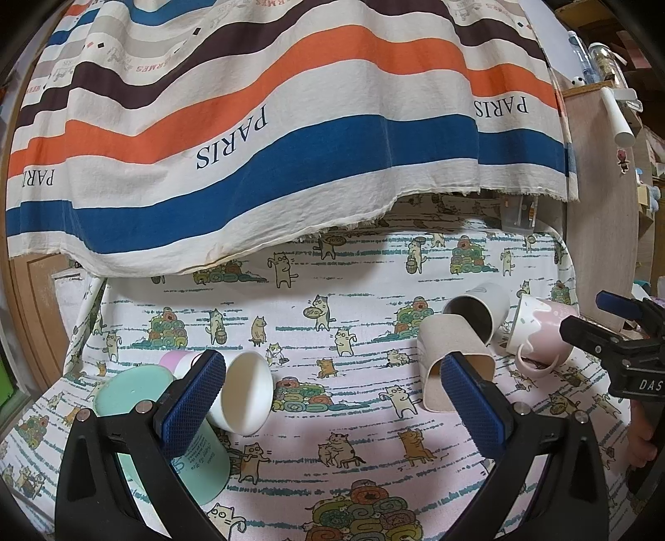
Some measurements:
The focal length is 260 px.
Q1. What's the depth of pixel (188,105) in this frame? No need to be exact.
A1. 0.26 m

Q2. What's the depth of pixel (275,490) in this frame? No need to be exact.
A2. 0.14 m

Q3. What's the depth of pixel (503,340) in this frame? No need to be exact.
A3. 0.32 m

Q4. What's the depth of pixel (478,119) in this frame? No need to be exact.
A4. 0.35 m

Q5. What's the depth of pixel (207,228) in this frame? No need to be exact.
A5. 0.27 m

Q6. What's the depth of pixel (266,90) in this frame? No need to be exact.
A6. 0.25 m

